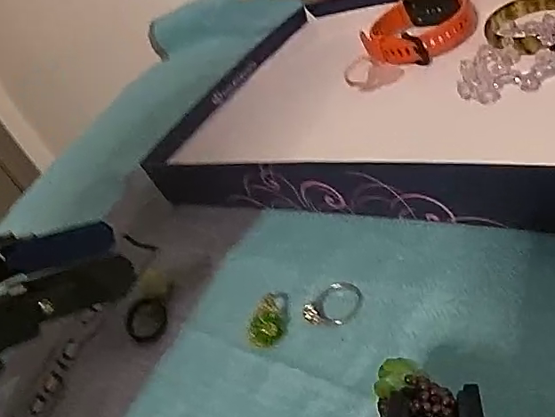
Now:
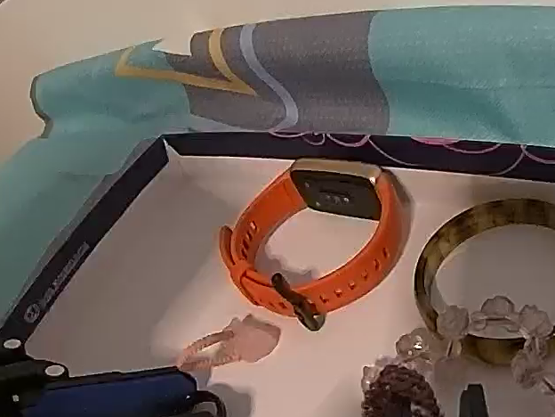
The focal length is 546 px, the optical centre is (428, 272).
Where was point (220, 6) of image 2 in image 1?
out of view
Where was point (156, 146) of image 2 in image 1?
[297, 13]
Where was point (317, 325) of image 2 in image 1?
[427, 62]
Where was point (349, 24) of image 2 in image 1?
out of view
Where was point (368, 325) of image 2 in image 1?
[456, 57]
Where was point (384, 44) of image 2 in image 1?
out of view
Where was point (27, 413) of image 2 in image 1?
on the gripper
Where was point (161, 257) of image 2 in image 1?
[309, 69]
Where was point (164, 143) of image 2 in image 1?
[304, 10]
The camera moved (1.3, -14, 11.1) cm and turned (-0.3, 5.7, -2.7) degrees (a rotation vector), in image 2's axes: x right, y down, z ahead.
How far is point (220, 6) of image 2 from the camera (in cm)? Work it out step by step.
Same point in image 1: out of view, so can't triangulate
Depth by eye ≈ 29.4 cm
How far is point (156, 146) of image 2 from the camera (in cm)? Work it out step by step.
Same point in image 1: (297, 13)
Lens distortion: too large to triangulate
Depth by eye ≈ 24.9 cm
